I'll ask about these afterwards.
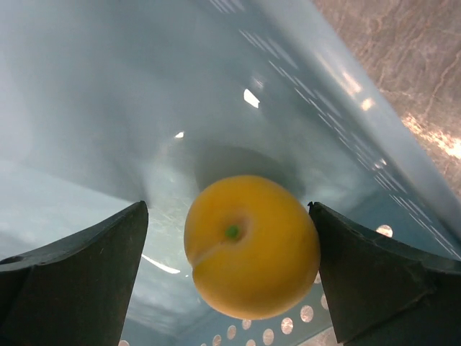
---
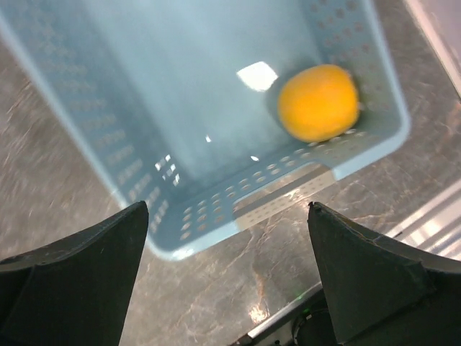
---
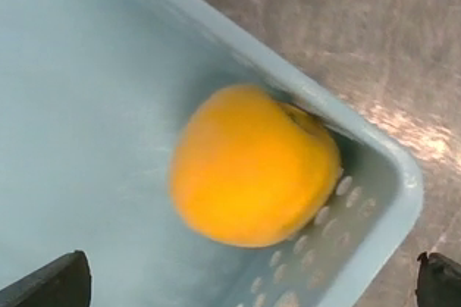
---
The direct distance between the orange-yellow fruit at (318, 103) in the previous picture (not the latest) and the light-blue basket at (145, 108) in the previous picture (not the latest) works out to 154 mm.
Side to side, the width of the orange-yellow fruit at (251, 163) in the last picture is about 60 mm.
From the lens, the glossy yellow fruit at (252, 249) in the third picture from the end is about 109 mm away.
